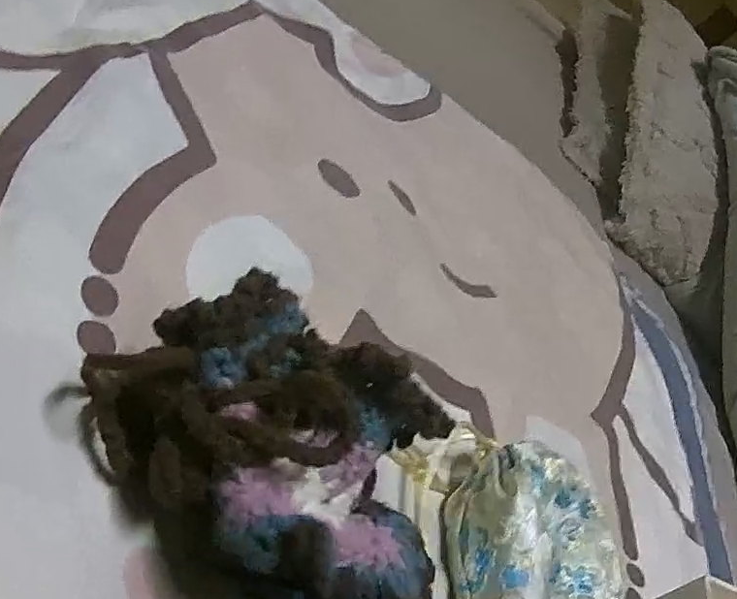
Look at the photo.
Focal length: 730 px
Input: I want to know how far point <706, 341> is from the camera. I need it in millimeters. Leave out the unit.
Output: 692
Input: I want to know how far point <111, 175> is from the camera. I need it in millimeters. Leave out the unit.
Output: 223
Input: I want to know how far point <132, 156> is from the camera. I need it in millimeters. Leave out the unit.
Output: 235
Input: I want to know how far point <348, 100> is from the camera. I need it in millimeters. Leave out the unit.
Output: 383
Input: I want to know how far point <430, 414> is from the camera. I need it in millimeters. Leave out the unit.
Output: 170
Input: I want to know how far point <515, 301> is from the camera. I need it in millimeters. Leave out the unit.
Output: 374
